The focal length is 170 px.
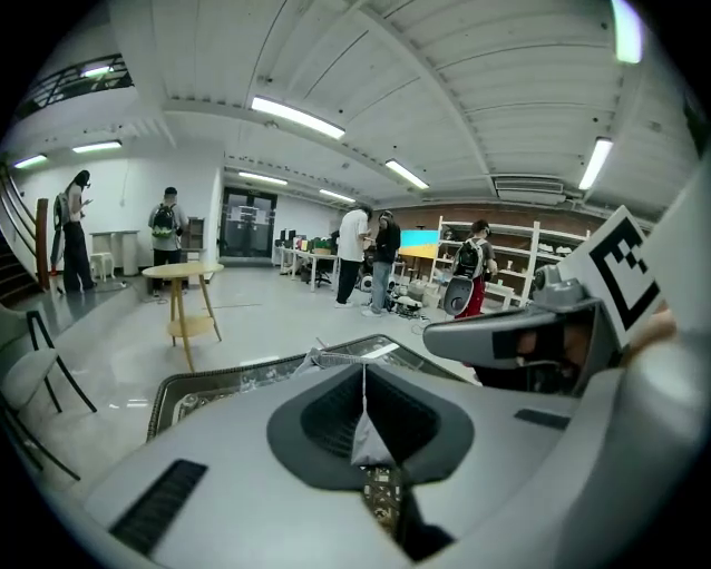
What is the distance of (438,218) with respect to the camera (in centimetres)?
413.2

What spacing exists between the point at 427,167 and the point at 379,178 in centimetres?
139.1

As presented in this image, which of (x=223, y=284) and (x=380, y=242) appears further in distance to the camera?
(x=223, y=284)

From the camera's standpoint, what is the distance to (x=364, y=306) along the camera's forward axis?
2.890 m

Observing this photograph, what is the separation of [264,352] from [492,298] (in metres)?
3.917

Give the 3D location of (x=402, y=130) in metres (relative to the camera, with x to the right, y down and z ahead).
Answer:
(0.723, -2.391, 2.005)

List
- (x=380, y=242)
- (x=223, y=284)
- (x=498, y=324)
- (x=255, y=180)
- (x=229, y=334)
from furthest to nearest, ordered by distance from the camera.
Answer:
(x=255, y=180)
(x=223, y=284)
(x=380, y=242)
(x=229, y=334)
(x=498, y=324)

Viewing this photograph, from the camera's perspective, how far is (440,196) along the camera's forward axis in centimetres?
402.3

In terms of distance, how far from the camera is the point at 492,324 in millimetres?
88

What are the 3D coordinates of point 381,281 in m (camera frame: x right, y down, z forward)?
(0.378, -0.048, 2.399)

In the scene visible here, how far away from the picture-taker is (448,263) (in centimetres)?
364.2

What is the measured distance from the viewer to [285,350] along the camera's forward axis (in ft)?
4.604

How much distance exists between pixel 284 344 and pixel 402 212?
16.507 ft

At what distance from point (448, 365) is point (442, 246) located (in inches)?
127.74

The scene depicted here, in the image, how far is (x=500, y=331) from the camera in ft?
0.266

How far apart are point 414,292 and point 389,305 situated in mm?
747

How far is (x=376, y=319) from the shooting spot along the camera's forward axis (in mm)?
2414

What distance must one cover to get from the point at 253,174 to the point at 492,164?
5060 millimetres

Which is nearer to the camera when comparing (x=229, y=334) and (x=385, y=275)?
(x=229, y=334)

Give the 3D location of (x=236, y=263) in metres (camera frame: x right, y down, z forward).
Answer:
(-3.845, -0.683, 4.791)

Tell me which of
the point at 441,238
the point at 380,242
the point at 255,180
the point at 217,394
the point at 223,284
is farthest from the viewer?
the point at 255,180

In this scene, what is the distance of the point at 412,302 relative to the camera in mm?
2634

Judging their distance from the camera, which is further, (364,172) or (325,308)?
(364,172)
